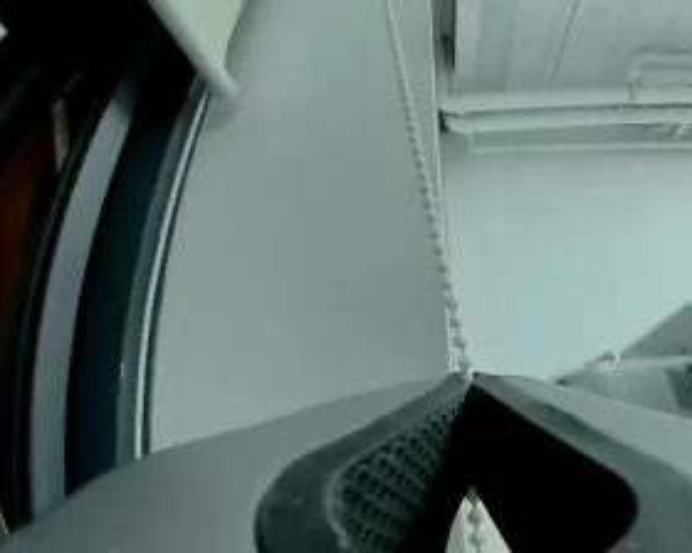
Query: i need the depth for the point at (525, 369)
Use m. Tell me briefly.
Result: 1.67 m, roughly.
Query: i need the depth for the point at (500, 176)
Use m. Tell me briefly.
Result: 1.93 m, roughly.
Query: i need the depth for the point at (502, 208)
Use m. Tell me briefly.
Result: 1.89 m, roughly.
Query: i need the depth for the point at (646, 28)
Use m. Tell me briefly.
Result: 1.20 m, roughly.
